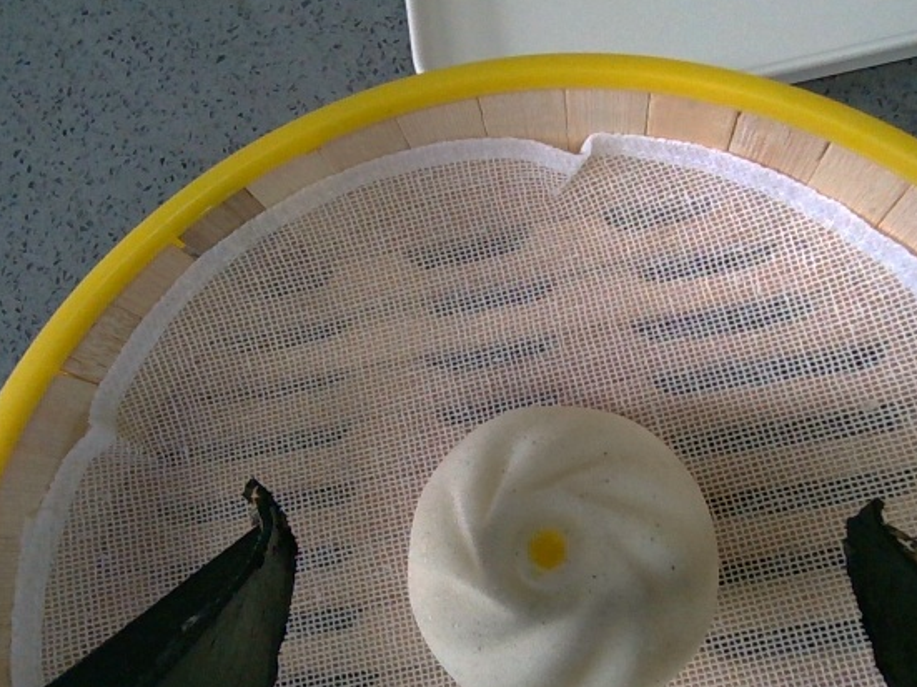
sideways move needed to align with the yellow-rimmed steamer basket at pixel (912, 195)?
63 mm right
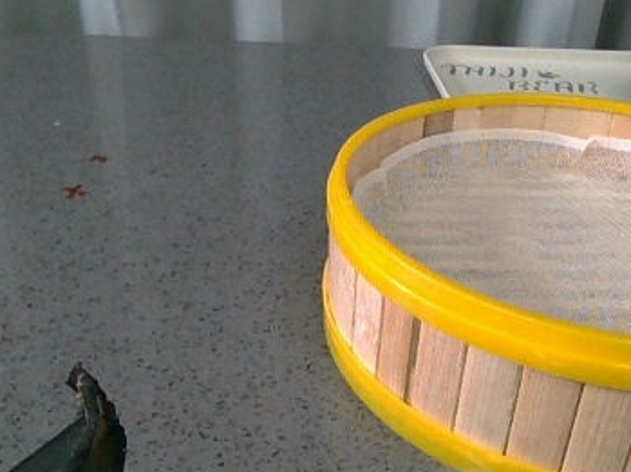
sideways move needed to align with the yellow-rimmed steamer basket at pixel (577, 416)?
56 mm right
